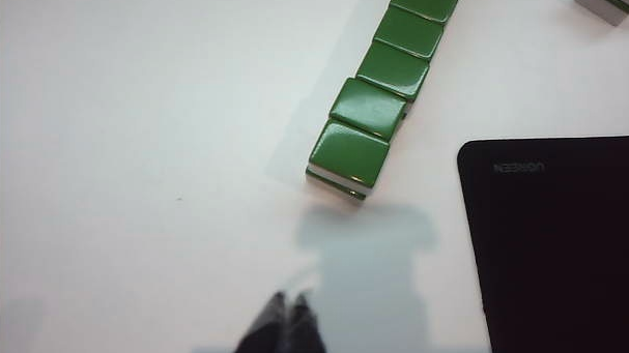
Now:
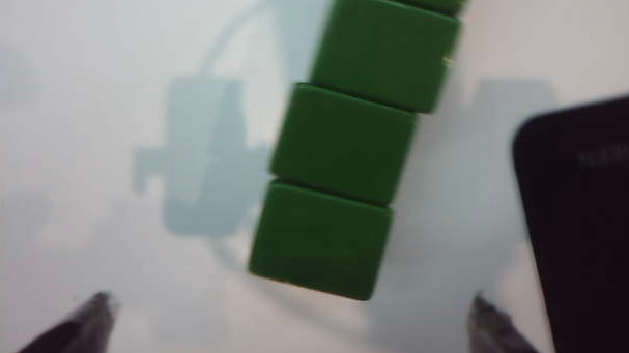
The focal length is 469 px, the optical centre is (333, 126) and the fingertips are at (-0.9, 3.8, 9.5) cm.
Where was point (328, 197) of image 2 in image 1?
[357, 132]
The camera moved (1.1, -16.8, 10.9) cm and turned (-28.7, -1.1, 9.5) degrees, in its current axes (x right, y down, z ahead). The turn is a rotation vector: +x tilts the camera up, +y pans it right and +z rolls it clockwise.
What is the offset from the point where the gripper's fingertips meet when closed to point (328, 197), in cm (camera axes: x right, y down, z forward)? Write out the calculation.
Same point in image 1: (357, 132)
Lens distortion: small
Without the rotation = (357, 132) rotated by (28.7, 1.1, -9.5) degrees = (349, -128)
Shift in y = -128 - 197 = -325 px
Pixels from centre = -128 - 126 = -254 px
Depth = (focal length · move down - pixels from centre · move ahead) / shift = (469 · (-16.8) - (-254) · 10.9) / (-325) = (-7879.2 - (-2768.6)) / (-325) = -5110.6 / (-325) = 15.7 cm
Right of the camera = (x - centre x) · depth / focal length = (328 - 333) · 15.7 / 469 = -0.2 cm
Down from the camera = (y - centre y) · depth / focal length = (197 - 126) · 15.7 / 469 = 2.4 cm
Offset = (right, down, depth) - fingertips = (-0.2, 2.4, 15.7) - (-0.9, 3.8, 9.5) = (0.7, -1.4, 6.2) cm
Would the fingertips close on that exact spot? no
